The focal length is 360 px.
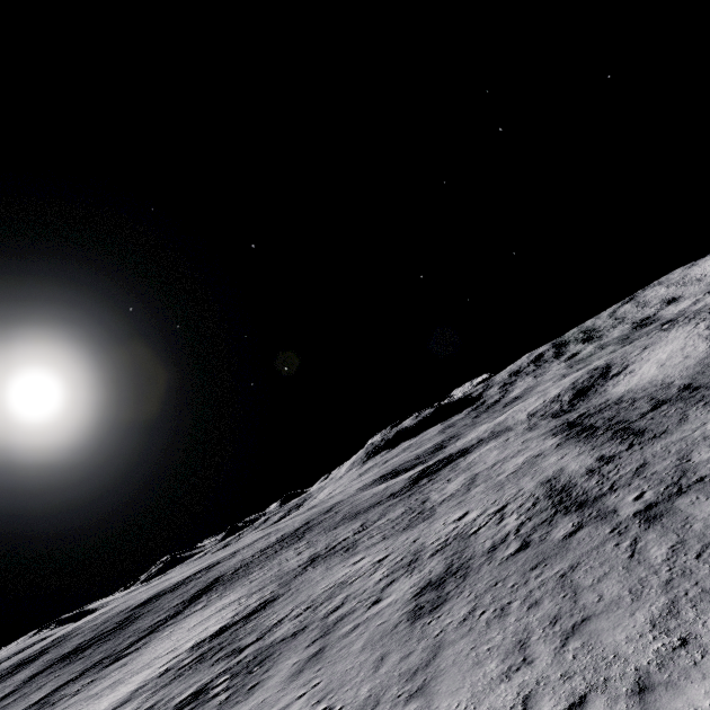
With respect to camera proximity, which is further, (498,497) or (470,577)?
(498,497)

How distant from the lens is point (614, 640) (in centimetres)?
758

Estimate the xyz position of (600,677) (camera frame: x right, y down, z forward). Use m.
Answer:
(4.64, 6.13, 6.82)

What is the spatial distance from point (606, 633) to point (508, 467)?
21532 mm

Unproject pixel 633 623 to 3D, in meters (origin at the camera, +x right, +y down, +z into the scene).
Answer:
(6.02, 5.82, 7.77)

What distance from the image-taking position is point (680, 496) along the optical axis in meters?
12.2

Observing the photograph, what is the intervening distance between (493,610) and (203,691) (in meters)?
14.2

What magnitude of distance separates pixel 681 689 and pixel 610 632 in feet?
7.00

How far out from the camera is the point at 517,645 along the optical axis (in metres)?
8.92

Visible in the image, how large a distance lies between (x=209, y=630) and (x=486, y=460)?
26926 millimetres

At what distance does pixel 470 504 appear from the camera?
24042 mm

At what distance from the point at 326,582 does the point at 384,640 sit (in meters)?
12.5

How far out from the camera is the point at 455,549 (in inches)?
701

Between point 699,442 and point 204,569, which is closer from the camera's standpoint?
point 699,442

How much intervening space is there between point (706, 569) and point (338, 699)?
10.2 m

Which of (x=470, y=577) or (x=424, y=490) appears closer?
(x=470, y=577)

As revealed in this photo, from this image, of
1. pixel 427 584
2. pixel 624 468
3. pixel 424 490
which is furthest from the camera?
pixel 424 490

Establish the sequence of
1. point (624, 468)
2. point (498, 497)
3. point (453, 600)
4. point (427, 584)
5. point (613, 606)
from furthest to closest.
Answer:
point (498, 497)
point (624, 468)
point (427, 584)
point (453, 600)
point (613, 606)

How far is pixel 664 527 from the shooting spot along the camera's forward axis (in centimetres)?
1084

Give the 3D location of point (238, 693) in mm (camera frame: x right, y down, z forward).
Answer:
(-4601, 13411, 14221)

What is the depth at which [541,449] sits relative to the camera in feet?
93.4

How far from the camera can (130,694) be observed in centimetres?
2124

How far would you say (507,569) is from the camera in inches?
517
